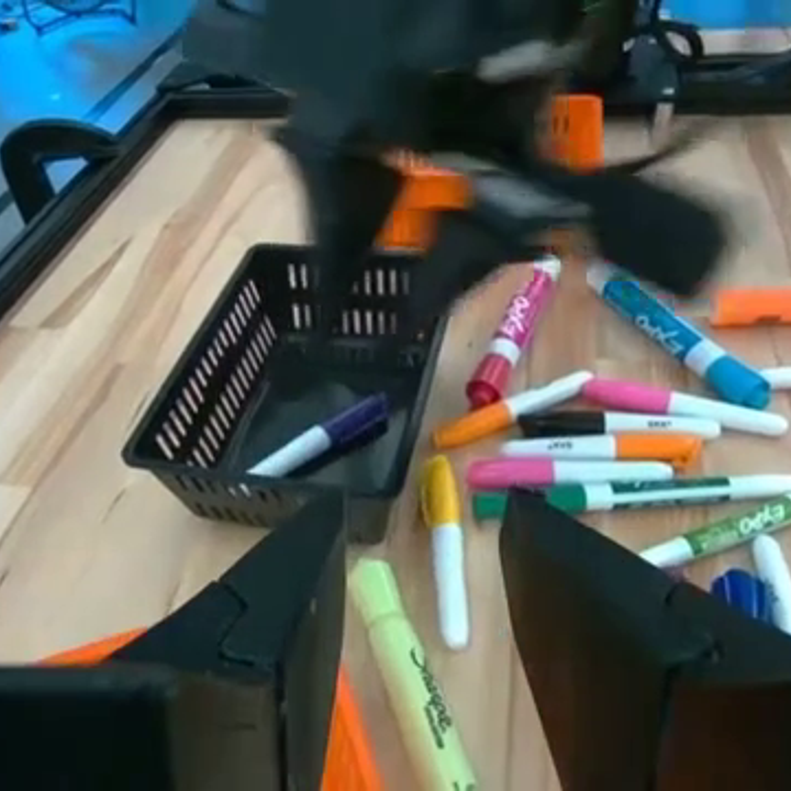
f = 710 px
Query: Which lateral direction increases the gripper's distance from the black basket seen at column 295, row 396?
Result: Right.
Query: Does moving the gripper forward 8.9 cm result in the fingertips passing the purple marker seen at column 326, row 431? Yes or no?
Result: No.
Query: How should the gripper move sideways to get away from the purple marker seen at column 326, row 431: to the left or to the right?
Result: Right.
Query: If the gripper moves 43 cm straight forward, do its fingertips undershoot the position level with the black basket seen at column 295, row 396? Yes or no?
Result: No.
